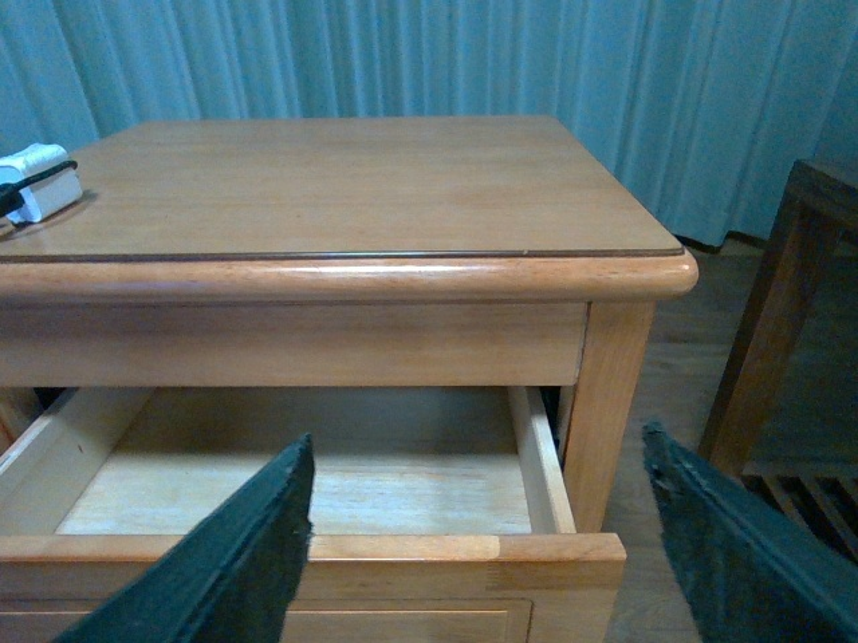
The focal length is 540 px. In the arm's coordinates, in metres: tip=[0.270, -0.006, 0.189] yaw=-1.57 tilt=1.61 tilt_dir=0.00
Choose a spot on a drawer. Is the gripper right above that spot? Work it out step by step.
Drawer: pixel (445, 541)
Where the gripper would land: (470, 593)
Gap right in the image ≈ -0.005 m
Gap up in the image ≈ 0.088 m
Image right, in the arm's axes = (cos(yaw), sin(yaw)) = (cos(-1.57), sin(-1.57)) = (0.001, -1.000)
Image up, in the arm's axes = (-sin(yaw), cos(yaw)) = (1.000, 0.001)
Move = gap right · image right + gap up · image up = -0.005 · (0.001, -1.000) + 0.088 · (1.000, 0.001) = (0.088, 0.005) m
Target = tip + move = (0.270, -0.006) + (0.088, 0.005) = (0.358, -0.001) m
Length of the move = √(0.088² + 0.005²) = 0.088 m
Lined up (within 0.02 m)? 0.088 ≥ 0.02, so no
